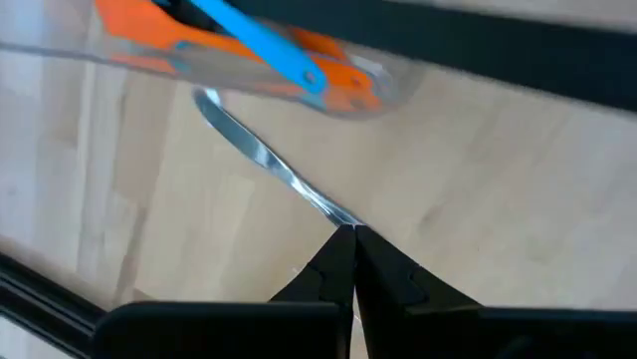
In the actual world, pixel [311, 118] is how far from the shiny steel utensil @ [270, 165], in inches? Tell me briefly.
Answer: Pixel [311, 118] and the shiny steel utensil @ [270, 165] sit about 2.1 in from each other.
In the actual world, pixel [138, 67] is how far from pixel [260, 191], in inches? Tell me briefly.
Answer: Pixel [138, 67] and pixel [260, 191] sit about 6.0 in from each other.
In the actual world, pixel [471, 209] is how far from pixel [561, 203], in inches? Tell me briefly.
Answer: Pixel [471, 209] and pixel [561, 203] sit about 2.4 in from each other.
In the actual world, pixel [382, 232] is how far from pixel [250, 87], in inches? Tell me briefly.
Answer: Pixel [382, 232] and pixel [250, 87] sit about 6.3 in from each other.
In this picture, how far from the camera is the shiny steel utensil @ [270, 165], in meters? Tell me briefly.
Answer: In this image, the depth of the shiny steel utensil @ [270, 165] is roughly 0.275 m.
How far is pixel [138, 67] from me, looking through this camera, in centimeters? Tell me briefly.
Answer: From where the picture was taken, pixel [138, 67] is about 27.8 cm away.
